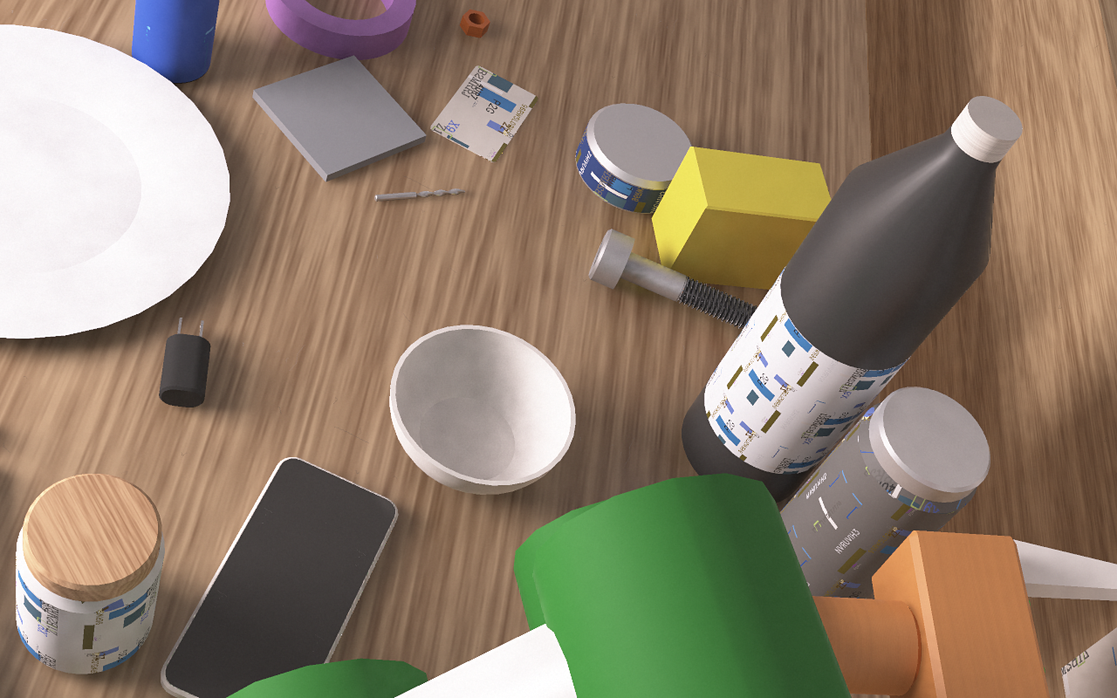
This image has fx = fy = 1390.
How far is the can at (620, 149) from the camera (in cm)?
101.5
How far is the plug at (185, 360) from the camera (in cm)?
82.2
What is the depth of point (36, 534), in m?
0.637
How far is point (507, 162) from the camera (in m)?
1.010
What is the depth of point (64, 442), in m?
0.775
